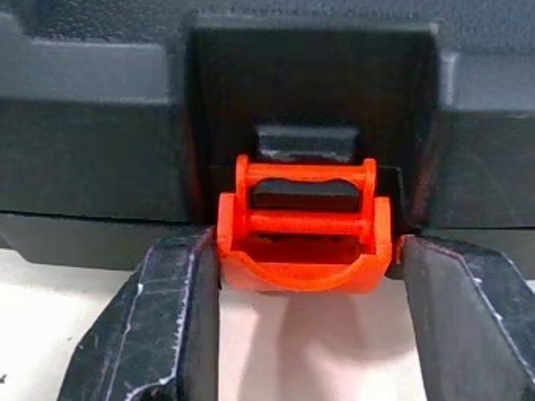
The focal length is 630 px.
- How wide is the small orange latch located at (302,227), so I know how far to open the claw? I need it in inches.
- 1.1 in
